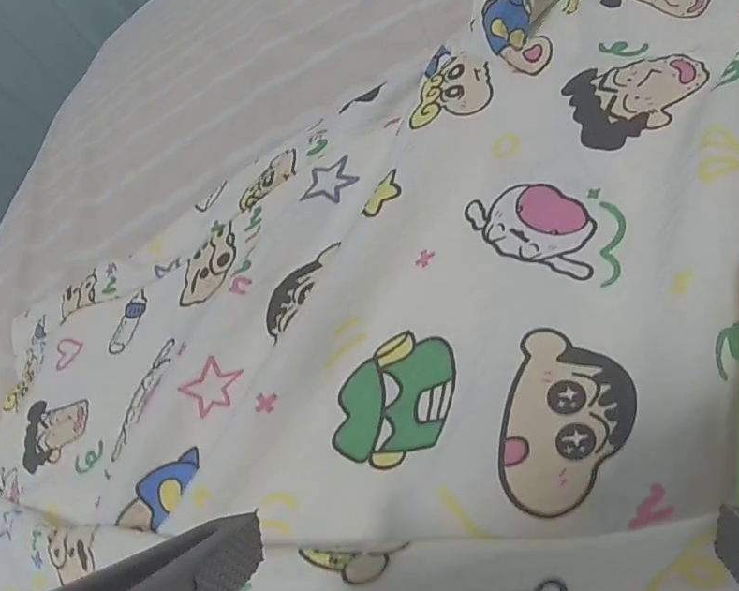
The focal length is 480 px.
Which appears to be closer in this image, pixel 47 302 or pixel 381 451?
pixel 381 451

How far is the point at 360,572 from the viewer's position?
11.8 cm

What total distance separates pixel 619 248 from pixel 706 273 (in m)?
0.033

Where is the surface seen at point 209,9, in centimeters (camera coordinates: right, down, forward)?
(-24.5, -40.2, 63.7)

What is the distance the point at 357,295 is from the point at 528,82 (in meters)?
0.121

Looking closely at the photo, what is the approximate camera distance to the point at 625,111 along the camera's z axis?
167 mm

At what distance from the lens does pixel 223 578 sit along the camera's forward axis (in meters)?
0.085

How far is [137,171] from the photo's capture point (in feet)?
1.347

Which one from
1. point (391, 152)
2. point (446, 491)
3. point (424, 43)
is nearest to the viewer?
point (446, 491)

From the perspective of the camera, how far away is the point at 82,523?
0.208m

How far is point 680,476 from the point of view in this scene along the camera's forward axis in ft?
0.323

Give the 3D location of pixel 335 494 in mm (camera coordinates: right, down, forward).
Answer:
(-13, 65, 156)

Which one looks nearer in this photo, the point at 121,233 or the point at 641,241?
the point at 641,241

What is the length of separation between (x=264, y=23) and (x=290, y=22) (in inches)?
2.22

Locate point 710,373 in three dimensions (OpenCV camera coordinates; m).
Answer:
(0.086, 0.021, 0.104)

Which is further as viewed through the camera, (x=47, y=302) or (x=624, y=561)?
(x=47, y=302)

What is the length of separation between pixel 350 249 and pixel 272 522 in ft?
0.353

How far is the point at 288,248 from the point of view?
8.86 inches

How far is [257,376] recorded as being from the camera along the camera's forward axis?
7.56 inches

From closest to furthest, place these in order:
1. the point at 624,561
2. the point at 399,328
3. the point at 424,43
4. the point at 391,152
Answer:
the point at 624,561
the point at 399,328
the point at 391,152
the point at 424,43

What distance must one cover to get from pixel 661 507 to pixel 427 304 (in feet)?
0.337

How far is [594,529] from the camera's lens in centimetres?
10.6
